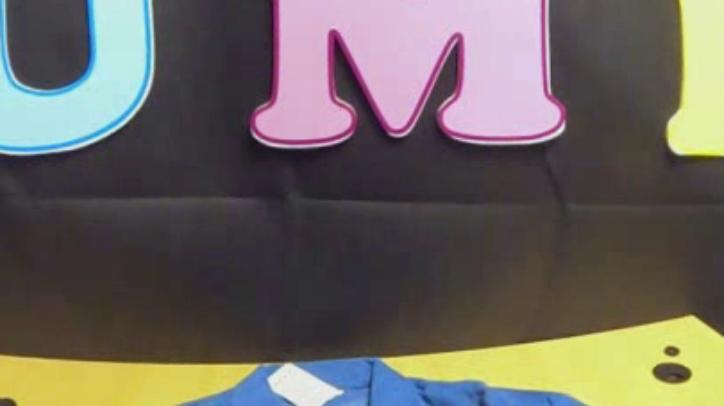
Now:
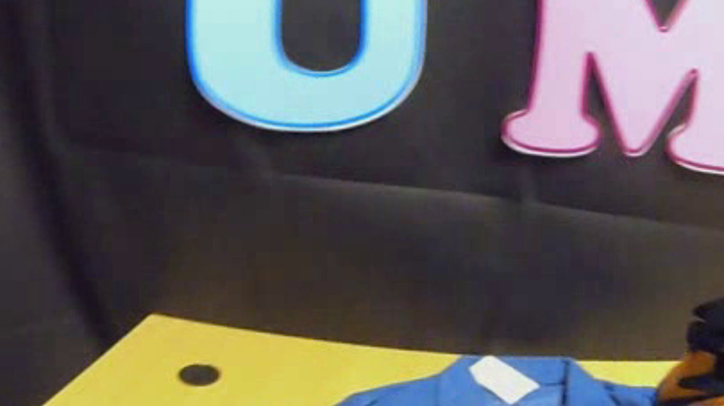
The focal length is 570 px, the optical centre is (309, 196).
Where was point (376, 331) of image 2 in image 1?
[171, 348]
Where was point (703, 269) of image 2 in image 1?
[501, 248]
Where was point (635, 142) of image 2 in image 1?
[398, 120]
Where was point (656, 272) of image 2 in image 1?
[447, 257]
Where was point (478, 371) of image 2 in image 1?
[276, 380]
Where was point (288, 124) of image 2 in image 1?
[30, 147]
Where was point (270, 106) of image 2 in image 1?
[10, 131]
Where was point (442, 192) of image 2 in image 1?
[202, 199]
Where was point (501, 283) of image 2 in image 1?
[282, 286]
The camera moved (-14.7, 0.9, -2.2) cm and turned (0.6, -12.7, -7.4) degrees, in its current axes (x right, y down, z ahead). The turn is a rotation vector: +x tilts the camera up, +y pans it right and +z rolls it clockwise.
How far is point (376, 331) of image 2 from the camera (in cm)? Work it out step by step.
In image 1: (171, 348)
Lens distortion: too large to triangulate
Depth by eye ~ 75.9 cm
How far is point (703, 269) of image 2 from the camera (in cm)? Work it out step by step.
In image 1: (501, 248)
Lens distortion: too large to triangulate
Depth by eye ~ 61.9 cm
